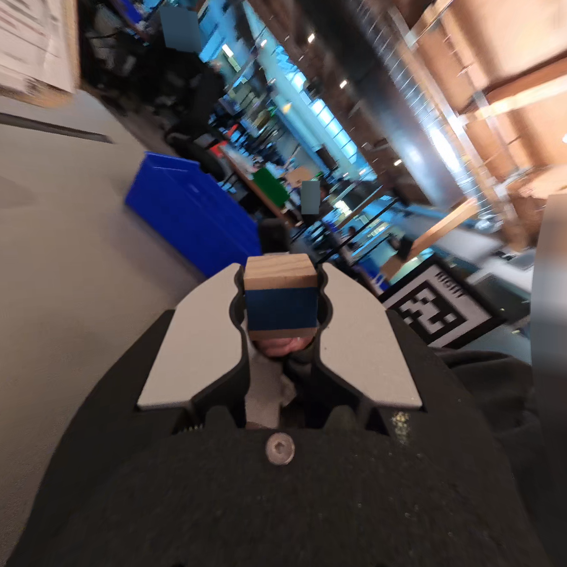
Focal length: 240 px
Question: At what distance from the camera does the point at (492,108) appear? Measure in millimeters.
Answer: About 2816 millimeters

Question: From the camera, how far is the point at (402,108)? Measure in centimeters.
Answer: About 344.3 centimeters

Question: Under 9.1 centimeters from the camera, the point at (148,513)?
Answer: Yep

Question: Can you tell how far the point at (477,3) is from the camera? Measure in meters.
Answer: About 2.466 meters

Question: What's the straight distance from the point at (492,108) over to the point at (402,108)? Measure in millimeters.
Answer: About 1077 millimeters

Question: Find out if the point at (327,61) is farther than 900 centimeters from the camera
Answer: Nope

